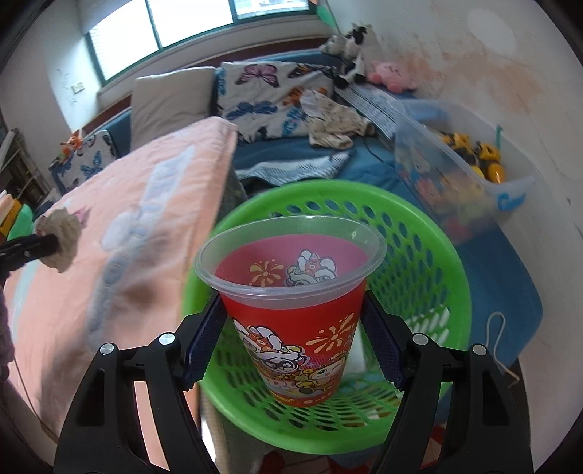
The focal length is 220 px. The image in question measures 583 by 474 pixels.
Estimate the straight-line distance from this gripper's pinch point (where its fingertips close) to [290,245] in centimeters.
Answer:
3.2

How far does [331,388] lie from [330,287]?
9.8 centimetres

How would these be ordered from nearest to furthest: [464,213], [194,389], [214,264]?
[214,264]
[194,389]
[464,213]

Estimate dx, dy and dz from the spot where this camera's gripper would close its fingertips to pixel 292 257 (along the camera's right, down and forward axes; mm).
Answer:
(-2, -23, 12)

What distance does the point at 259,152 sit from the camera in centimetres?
90.3

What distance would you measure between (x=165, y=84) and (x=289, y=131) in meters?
0.73

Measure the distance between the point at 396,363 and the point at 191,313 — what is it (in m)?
0.17

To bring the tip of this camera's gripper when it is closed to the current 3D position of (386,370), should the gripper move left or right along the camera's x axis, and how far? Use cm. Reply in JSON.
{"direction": "right", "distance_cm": 3.7}

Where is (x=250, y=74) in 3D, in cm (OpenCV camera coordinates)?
(-21.1, -78.3, 88.0)

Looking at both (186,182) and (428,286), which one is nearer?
(428,286)

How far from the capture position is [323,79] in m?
0.93

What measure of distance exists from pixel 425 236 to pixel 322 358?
18.1cm

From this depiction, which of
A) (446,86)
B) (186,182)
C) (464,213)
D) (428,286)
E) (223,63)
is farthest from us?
(223,63)

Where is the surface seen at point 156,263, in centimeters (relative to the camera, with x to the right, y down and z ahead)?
(-16.0, 3.3, 22.8)

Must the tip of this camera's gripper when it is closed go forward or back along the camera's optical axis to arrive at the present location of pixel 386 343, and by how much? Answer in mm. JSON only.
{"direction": "back", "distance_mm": 50}

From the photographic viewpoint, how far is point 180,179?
33.2 centimetres

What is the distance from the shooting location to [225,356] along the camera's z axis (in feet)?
0.59

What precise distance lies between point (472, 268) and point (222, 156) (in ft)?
2.09

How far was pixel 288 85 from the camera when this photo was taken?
916mm

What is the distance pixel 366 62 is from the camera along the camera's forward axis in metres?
0.78

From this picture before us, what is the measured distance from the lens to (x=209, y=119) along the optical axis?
475mm

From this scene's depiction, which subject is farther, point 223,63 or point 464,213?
point 223,63

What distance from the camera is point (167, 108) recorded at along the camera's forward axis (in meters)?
0.88

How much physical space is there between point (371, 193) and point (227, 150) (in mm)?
282

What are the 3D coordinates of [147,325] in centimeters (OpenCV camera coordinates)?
(-15.0, 9.3, 18.2)

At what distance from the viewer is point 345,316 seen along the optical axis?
0.10 m
